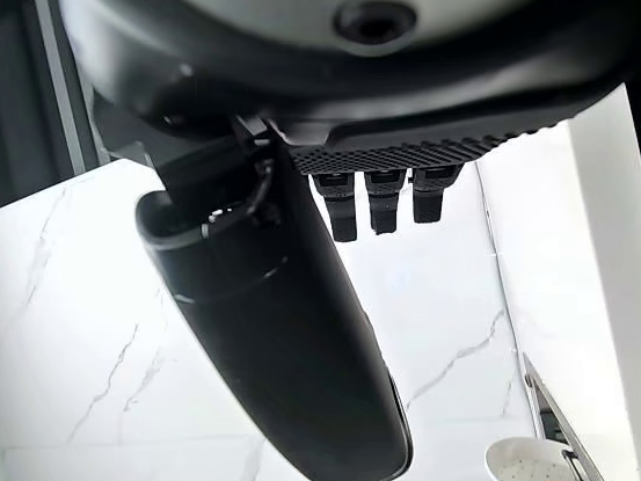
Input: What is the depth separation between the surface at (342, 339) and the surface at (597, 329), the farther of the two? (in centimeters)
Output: 19.1 centimeters.
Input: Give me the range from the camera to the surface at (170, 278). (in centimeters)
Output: 5.8 centimeters.
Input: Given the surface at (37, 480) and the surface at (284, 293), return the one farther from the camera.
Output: The surface at (37, 480).
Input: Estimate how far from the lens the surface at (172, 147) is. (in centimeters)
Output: 5.6 centimeters.
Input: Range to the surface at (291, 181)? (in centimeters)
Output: 6.1 centimeters.
